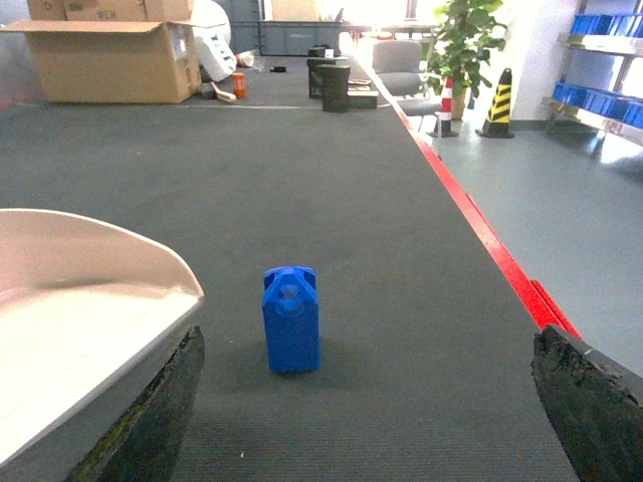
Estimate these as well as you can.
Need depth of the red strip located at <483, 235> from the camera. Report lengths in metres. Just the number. 0.597
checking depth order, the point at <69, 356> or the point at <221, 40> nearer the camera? point at <69, 356>
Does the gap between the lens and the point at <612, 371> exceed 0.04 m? Yes
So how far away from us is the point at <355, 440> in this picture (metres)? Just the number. 0.305
